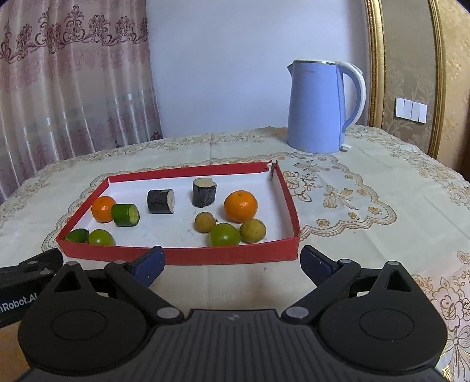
<question>In image pixels, stepping by dx = x of the blue kettle minus x of the dark cut cylinder near (204, 187) moves you which way, right or left?
A) left B) right</question>
<answer>B</answer>
<question>With y measured upward from the image's bottom edge, is the y of the blue kettle greater than the y of the dark cut cylinder near (204, 187)?
A) no B) yes</question>
<answer>B</answer>
<question>From which side of the photo should a sideways-moving cover start so that the blue kettle stays visible longer than the dark cut cylinder near (204, 187), left or right?
A) left B) right</question>
<answer>A</answer>
<question>Would the blue kettle slide through a gap that the dark cut cylinder near (204, 187) only barely fits through?
A) no B) yes</question>
<answer>A</answer>
<question>Suppose the blue kettle gets the label 'larger item' and the dark cut cylinder near (204, 187) gets 'smaller item'. Is that labeling mistaken?
A) yes B) no</question>
<answer>B</answer>
